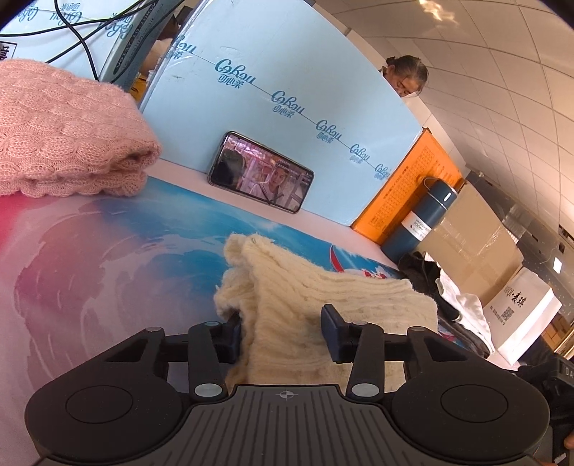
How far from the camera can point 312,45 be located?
0.921 feet

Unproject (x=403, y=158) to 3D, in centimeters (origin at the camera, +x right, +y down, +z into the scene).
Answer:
(24.4, -18.7, 50.9)

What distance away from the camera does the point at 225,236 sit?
255 millimetres

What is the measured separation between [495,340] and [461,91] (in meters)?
3.582

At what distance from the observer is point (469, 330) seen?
417mm

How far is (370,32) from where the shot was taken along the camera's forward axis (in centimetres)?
280.7

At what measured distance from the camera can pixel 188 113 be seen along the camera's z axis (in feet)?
0.931

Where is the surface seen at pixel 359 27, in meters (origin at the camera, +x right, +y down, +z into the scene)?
(1.054, -3.238, 2.853)

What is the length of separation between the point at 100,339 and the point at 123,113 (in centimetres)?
19.0

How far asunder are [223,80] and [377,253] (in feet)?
1.491

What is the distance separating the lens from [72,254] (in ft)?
0.413

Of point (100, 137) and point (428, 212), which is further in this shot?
point (428, 212)

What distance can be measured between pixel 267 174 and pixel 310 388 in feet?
1.133

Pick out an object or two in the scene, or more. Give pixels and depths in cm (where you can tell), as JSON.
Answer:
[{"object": "printed desk mat", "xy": [89, 258], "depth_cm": 13.4}, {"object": "person", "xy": [407, 77]}, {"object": "phone", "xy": [259, 172], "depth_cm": 36.7}, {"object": "dark blue flask", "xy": [419, 222], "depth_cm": 55.0}, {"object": "orange box", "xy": [409, 193], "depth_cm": 57.2}, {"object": "folded pink knit sweater", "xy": [60, 132]}]

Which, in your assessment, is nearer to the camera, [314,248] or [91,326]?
[91,326]

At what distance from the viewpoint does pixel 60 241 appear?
0.125m

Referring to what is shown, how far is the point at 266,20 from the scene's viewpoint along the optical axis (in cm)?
23.6

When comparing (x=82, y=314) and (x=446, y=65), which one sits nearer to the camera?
(x=82, y=314)
